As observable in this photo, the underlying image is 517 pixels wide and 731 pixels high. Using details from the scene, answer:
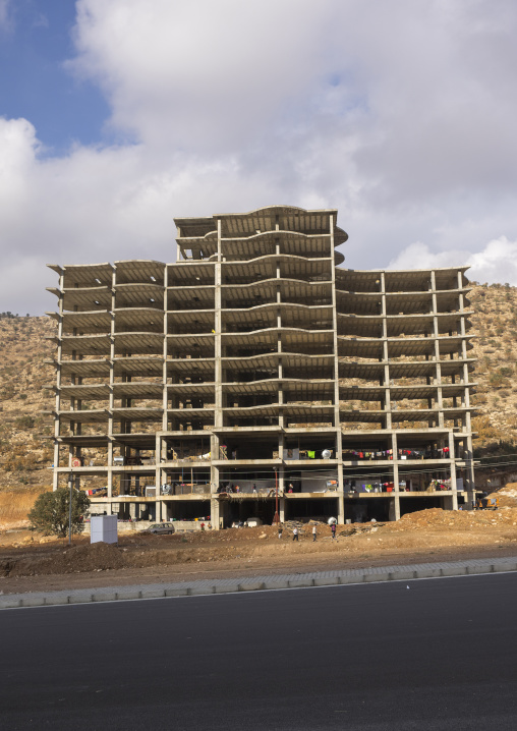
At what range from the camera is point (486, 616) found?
1227 cm

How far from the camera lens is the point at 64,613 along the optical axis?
55.2 ft

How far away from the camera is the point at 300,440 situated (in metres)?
75.2

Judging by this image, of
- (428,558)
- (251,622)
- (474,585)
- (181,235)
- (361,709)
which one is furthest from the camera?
(181,235)

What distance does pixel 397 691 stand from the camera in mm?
7676

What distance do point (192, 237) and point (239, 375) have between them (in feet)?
56.3

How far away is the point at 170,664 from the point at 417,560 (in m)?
19.1

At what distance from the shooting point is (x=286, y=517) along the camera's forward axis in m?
71.6

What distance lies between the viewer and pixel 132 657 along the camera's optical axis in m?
10.3

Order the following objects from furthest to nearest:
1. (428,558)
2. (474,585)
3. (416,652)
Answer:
(428,558), (474,585), (416,652)

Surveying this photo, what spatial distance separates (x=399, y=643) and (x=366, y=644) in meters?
0.51

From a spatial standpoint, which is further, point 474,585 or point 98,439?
point 98,439

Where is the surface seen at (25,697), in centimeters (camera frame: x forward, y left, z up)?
(824, 297, -424)

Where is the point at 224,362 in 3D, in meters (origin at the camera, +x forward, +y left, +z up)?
(70.50, 3.72, 0.28)

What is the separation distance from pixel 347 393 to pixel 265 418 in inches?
396

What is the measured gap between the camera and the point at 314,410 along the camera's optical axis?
69188 mm

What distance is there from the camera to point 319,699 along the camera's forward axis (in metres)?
7.52

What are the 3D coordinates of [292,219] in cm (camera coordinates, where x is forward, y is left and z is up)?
(7144, -377, 1614)

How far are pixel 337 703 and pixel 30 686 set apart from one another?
4.28 m

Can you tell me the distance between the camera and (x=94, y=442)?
77.6 metres

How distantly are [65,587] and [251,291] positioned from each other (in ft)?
168

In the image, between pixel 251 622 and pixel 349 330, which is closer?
pixel 251 622
